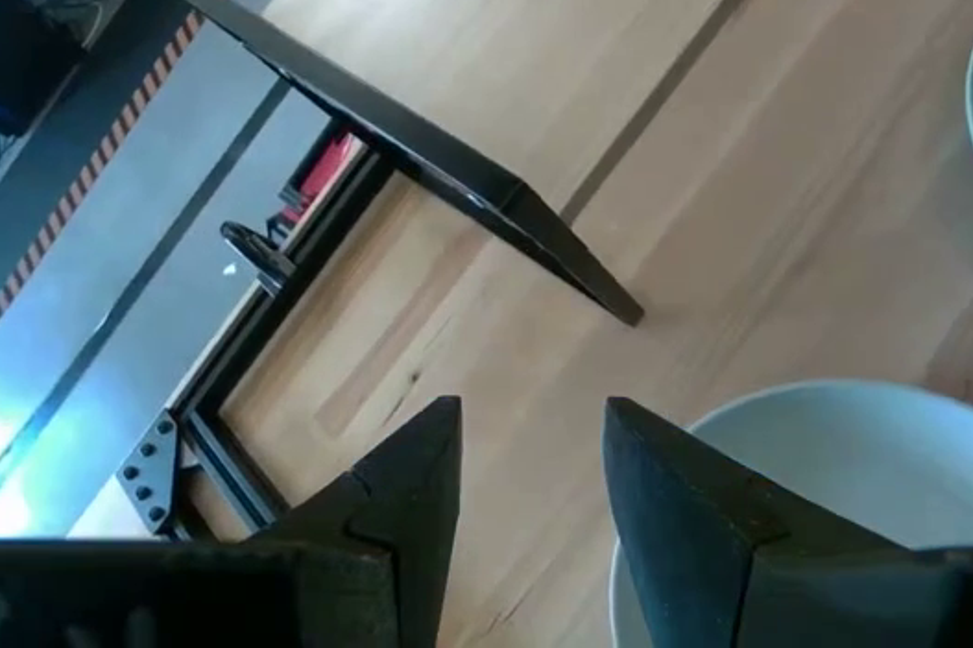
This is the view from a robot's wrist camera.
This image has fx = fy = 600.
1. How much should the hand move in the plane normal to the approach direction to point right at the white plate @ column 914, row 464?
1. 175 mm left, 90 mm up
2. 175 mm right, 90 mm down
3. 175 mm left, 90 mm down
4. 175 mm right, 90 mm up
2
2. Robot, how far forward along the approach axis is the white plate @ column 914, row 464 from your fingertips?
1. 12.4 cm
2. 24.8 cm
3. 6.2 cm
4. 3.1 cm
1
